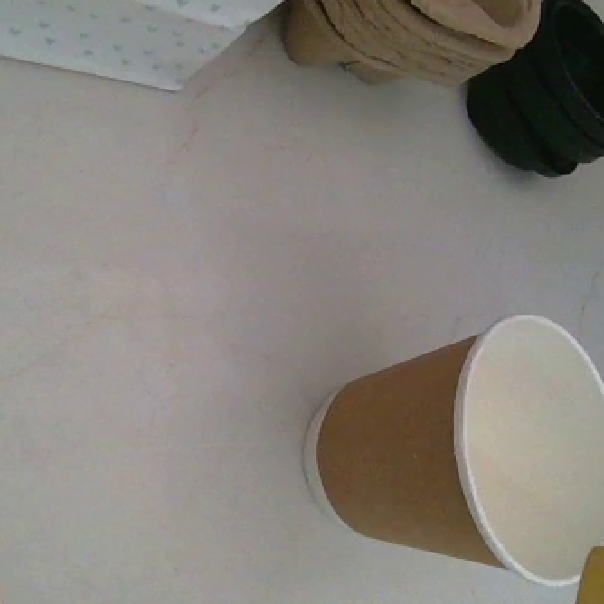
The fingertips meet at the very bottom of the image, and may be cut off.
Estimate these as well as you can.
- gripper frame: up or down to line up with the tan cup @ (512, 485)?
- To aim directly at the tan cup @ (512, 485), the end effector must shift, in its own frame, down.
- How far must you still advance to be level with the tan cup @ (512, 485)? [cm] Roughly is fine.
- It's 15 cm.
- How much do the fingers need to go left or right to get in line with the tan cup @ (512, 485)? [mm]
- Roughly 89 mm right for the tan cup @ (512, 485).
